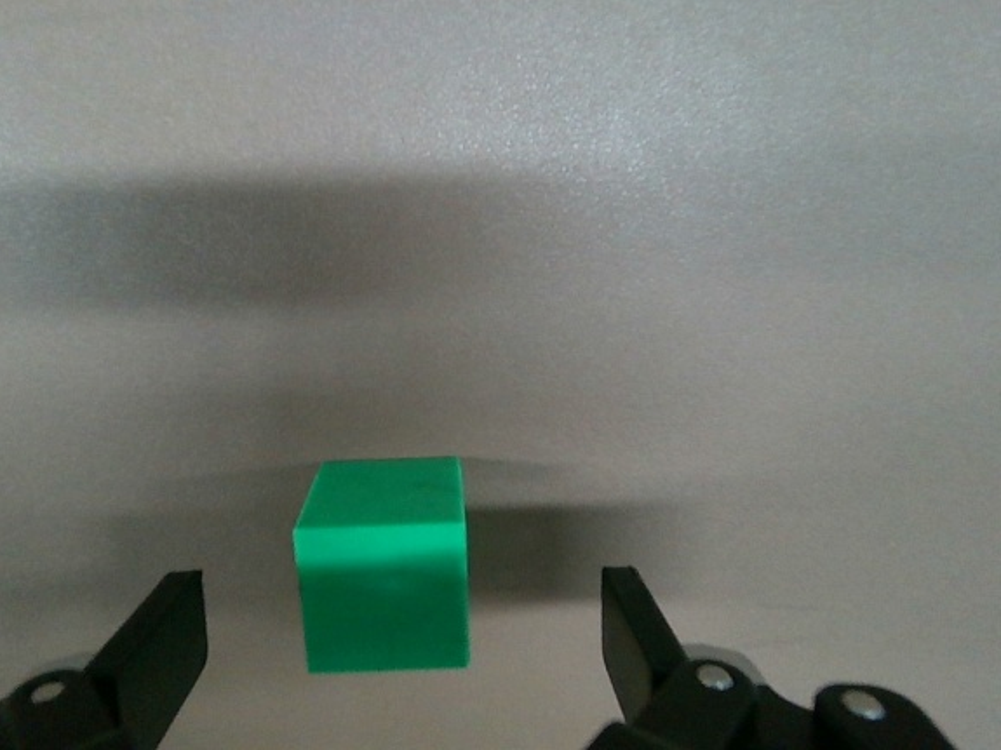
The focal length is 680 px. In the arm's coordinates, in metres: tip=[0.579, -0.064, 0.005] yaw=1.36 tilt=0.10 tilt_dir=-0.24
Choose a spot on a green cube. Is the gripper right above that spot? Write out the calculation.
Green cube: at (380, 533)
Going straight down, the gripper lands at: (403, 580)
Error right in the picture ≈ -0.003 m
Error up in the picture ≈ 0.028 m
Picture right, in the arm's axes = (cos(yaw), sin(yaw)) = (cos(1.36), sin(1.36)) = (0.209, 0.978)
Picture up, in the arm's axes = (-sin(yaw), cos(yaw)) = (-0.978, 0.209)
Move = error right * picture right + error up * picture up = -0.003 * (0.209, 0.978) + 0.028 * (-0.978, 0.209) = (-0.028, 0.003) m
Target = tip + move = (0.579, -0.064) + (-0.028, 0.003) = (0.551, -0.061) m
Length of the move = sqrt((-0.028)^2 + 0.003^2) = 0.028 m
Lined up (within 0.02 m)? 0.028 >= 0.02, so no
